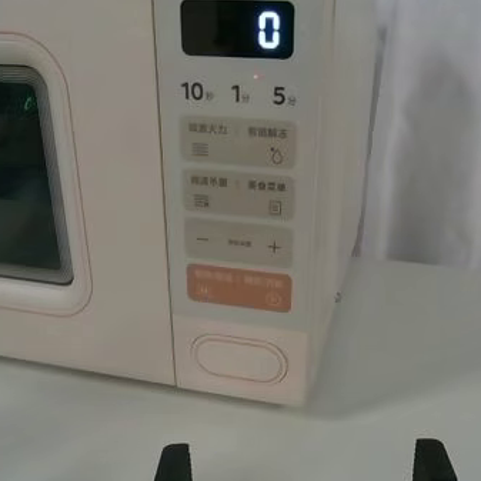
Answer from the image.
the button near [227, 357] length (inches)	2.2
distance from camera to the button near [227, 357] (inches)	12.9
